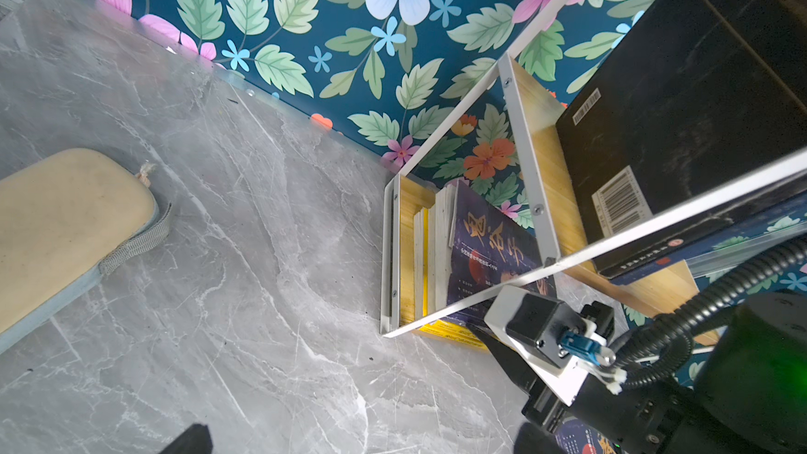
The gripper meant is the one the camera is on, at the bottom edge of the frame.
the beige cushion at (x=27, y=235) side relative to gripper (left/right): left
